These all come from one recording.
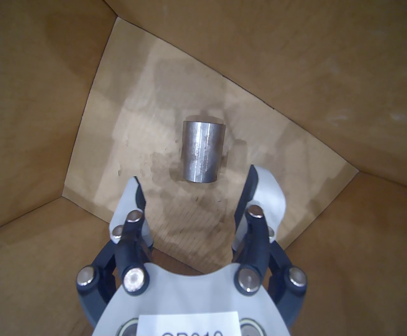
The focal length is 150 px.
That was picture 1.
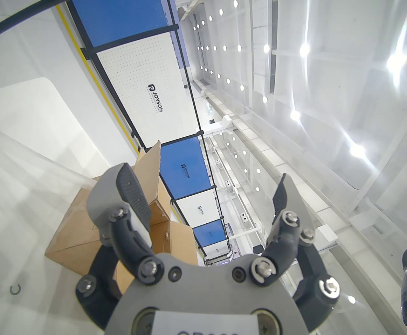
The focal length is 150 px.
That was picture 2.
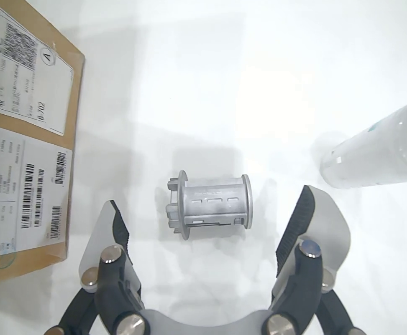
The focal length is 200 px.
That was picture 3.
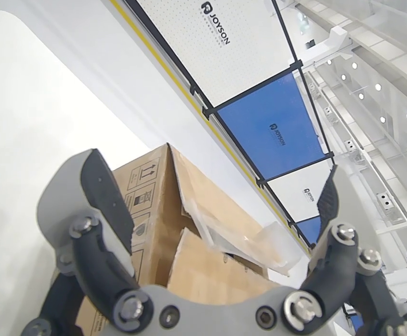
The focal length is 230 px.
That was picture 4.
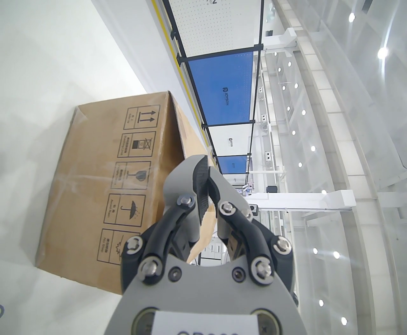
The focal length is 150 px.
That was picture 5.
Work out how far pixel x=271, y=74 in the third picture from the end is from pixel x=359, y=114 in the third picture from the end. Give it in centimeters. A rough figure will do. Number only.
9

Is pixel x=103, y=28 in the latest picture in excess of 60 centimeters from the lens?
No.

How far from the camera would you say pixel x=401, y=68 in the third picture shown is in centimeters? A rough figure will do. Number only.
18

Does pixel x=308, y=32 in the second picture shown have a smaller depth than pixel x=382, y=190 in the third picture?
No.

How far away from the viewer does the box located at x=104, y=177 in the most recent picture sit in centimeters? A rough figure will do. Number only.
18

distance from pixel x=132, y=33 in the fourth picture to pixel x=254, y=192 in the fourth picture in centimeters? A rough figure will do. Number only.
242

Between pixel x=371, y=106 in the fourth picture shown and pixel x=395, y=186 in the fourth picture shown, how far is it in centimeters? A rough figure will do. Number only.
231

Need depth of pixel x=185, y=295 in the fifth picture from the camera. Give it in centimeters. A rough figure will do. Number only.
5

